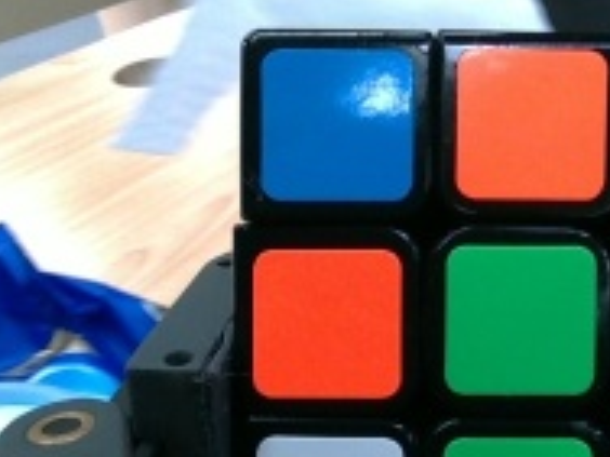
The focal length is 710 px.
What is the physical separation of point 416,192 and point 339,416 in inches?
0.99

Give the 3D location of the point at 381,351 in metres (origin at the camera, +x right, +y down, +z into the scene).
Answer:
(0.008, 0.013, 0.073)

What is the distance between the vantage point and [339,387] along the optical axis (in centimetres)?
7.4

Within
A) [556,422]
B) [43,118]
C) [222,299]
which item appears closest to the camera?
[556,422]

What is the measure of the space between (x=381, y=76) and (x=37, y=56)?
1767mm

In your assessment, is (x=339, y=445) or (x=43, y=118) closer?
(x=339, y=445)

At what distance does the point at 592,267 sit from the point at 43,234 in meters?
0.305

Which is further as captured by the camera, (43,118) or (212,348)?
(43,118)

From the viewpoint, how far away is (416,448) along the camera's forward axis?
7.2 centimetres

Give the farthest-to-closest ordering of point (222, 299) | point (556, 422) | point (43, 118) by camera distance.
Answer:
point (43, 118), point (222, 299), point (556, 422)

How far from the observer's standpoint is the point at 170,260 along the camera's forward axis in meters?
0.307

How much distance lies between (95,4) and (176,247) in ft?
5.245

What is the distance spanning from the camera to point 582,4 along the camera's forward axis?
10.8 cm

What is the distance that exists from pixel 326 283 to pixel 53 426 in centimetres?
3.2

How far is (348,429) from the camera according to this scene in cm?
7.3

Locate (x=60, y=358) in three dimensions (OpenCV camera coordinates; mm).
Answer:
(-77, 42, 238)

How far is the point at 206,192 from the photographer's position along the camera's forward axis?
0.350m

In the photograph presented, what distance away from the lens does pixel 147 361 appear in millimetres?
76

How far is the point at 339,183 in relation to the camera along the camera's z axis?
0.247 feet

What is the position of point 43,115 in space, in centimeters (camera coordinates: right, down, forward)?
(-15.2, -6.6, 45.1)

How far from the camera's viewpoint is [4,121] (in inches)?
17.68

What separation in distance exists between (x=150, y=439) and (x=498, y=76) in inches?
2.05

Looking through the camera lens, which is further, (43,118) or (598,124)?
(43,118)
